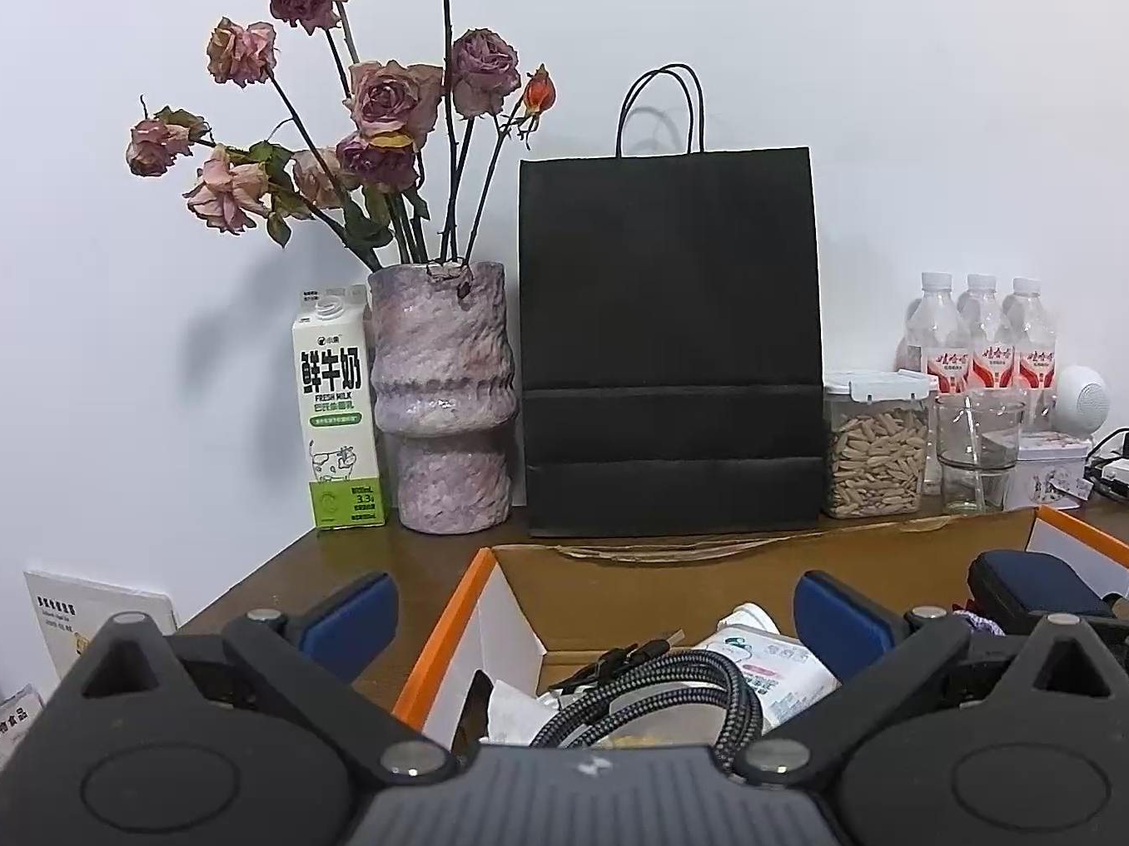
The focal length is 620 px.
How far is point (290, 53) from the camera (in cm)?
58.3
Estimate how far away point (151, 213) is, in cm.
63.0
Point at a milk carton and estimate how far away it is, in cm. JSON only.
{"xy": [340, 416], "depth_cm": 55.0}
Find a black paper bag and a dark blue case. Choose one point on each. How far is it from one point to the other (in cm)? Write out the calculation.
Black paper bag: pixel (669, 341), depth ≈ 50.7 cm
Dark blue case: pixel (1036, 586), depth ≈ 22.1 cm
Difference across the image ≈ 19.7 cm
Depth difference = 50.7 − 22.1 = 28.6 cm
Total distance = √(difference across the image² + depth difference²) = √(19.7² + 28.6²) = 34.7 cm
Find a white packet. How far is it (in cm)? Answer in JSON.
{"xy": [778, 670], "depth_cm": 23.1}
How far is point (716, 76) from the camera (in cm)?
56.5
